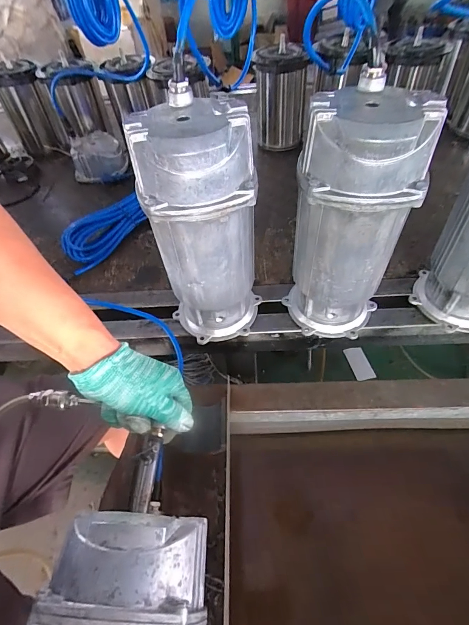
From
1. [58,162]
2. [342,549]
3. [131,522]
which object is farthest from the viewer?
[58,162]

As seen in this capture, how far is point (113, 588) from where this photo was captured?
0.795ft

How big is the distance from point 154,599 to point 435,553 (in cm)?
46.0

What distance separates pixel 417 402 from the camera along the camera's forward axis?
445mm

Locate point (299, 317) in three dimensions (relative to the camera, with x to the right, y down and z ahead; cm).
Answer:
(10.1, 0.8, 52.0)

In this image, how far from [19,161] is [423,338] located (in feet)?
3.471

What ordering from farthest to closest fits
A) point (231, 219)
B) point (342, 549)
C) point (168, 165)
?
point (342, 549)
point (231, 219)
point (168, 165)

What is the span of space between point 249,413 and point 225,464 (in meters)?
0.075

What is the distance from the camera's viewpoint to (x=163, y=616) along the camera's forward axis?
0.235 meters

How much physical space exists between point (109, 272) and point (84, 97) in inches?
21.71

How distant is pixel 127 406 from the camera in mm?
345

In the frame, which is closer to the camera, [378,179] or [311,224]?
[378,179]

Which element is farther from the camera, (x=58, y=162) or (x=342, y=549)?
(x=58, y=162)

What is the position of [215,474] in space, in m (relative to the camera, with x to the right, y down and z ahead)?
(-0.023, 0.193, 0.401)

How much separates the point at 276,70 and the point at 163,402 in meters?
0.772

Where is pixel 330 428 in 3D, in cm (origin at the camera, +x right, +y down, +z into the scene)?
(14.2, 17.2, 49.9)

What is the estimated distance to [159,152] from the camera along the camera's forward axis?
30.6 centimetres

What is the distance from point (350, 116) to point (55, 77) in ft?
2.650

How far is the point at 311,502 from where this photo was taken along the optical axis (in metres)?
0.555

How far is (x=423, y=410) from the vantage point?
17.65 inches

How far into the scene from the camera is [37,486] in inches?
19.88

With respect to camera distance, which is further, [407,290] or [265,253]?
[265,253]

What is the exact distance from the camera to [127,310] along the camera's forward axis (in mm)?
531
